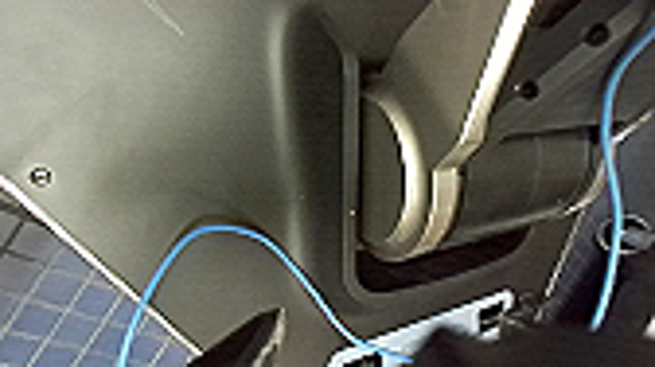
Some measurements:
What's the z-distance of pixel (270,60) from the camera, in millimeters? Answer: 233 mm
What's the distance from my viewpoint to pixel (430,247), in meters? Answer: 0.217 m
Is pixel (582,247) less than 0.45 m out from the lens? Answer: no
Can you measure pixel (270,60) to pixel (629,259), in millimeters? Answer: 1178 mm
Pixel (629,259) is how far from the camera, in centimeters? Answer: 95.9 cm
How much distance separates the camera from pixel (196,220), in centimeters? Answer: 22.8 cm
